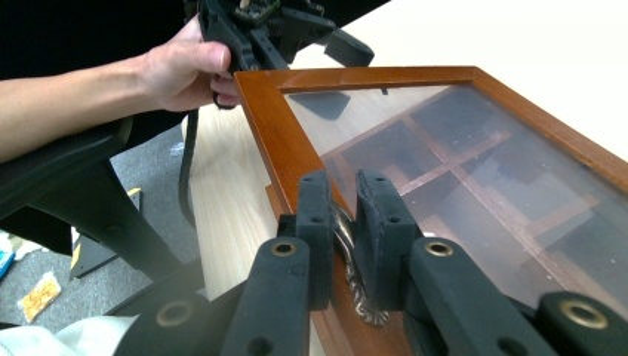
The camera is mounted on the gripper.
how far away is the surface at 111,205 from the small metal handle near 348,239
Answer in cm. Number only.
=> 42.0
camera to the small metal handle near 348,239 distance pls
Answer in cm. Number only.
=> 10.5
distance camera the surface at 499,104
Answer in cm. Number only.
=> 25.5
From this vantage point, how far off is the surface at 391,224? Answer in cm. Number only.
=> 7.7
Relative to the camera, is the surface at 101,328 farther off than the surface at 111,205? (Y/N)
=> N.
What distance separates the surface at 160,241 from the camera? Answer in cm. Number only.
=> 52.4
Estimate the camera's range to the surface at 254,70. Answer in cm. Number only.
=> 21.5
